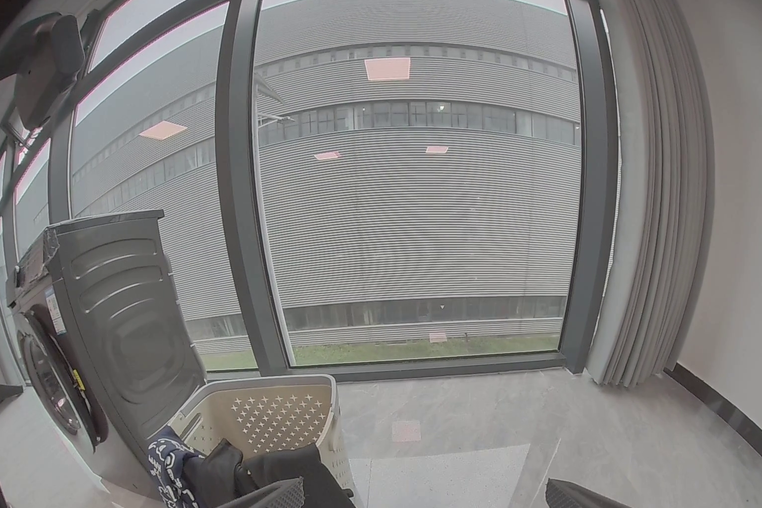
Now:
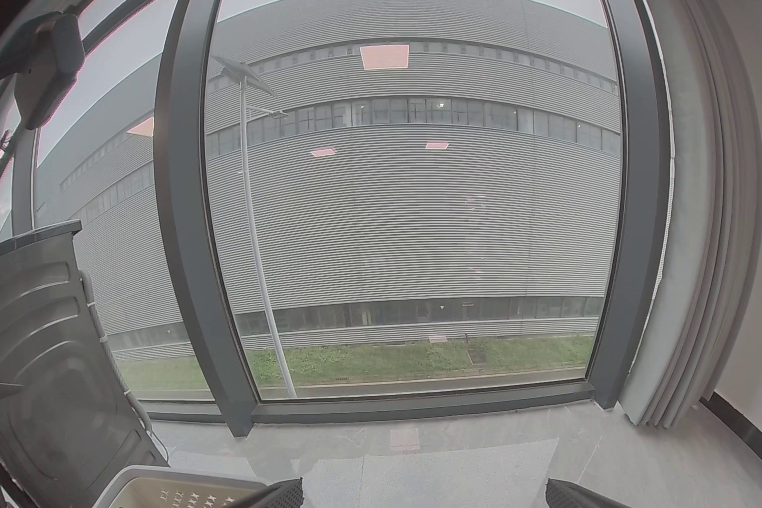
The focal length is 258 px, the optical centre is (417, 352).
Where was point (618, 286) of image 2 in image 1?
[578, 271]
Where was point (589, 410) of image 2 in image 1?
[560, 374]
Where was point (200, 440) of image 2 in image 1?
hidden
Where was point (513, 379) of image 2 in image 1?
[495, 349]
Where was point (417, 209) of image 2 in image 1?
[417, 215]
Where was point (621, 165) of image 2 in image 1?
[578, 175]
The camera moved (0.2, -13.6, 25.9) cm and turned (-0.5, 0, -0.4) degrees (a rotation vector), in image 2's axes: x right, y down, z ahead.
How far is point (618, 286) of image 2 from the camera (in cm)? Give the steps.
Match in image 1: (578, 271)
Lens distortion: too large to triangulate
Depth ~ 80.7 cm
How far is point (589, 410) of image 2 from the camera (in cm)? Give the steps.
Match in image 1: (560, 374)
Lens distortion: too large to triangulate
Depth ~ 93.3 cm
